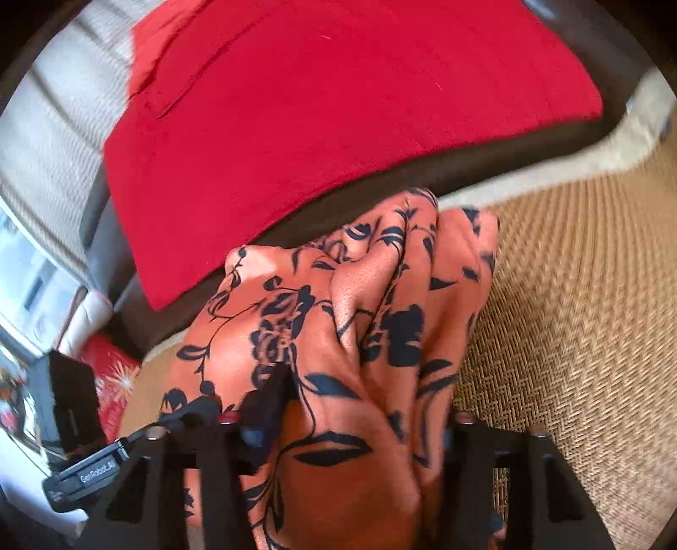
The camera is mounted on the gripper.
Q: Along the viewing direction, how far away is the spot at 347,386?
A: Roughly 8 centimetres.
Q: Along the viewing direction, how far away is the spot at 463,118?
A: Roughly 21 centimetres.
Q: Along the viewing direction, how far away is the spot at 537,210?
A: Roughly 17 centimetres.
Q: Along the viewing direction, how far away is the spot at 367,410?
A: Roughly 8 centimetres.
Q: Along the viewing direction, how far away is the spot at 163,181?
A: Roughly 36 centimetres.
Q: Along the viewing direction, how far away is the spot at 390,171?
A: Roughly 27 centimetres.
